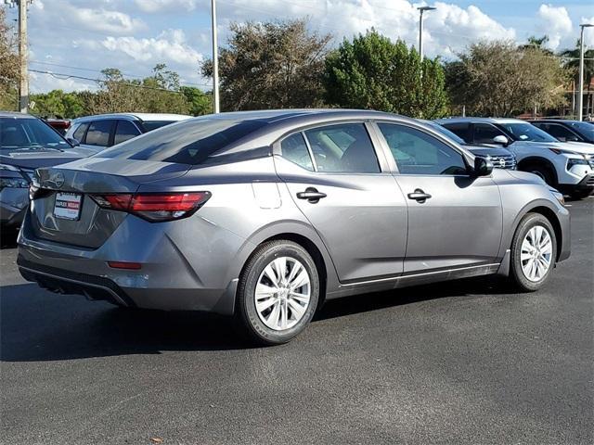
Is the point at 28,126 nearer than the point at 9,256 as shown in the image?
No

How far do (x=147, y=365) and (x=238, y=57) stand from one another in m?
41.1

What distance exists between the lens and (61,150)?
1000 cm

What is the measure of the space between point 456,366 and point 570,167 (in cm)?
1114

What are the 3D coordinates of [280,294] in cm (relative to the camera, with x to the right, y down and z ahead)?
(-11, 49, 496)

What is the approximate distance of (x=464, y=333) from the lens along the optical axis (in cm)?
538

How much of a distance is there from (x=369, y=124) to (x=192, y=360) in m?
2.30

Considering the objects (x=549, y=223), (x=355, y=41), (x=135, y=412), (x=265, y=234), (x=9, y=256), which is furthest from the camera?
(x=355, y=41)

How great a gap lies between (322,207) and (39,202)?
205 cm

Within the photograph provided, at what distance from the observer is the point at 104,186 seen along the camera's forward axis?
4.66 m

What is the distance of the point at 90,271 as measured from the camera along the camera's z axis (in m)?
4.66

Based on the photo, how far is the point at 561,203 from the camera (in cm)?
697

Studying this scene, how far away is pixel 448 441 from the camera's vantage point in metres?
3.56

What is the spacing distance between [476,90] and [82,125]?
3924cm

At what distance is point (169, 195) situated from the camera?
4.54 m

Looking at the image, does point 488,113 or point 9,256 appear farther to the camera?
point 488,113

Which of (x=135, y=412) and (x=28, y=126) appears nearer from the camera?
(x=135, y=412)

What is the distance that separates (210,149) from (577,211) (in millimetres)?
10216

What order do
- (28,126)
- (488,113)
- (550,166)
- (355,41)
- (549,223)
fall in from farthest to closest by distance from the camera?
(488,113)
(355,41)
(550,166)
(28,126)
(549,223)

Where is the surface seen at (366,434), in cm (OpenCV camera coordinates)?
(35, 106, 363)

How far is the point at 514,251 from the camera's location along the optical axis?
647 cm

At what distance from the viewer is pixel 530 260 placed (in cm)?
662

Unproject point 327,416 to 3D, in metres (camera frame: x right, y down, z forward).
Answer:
(0.16, 1.03, 3.84)
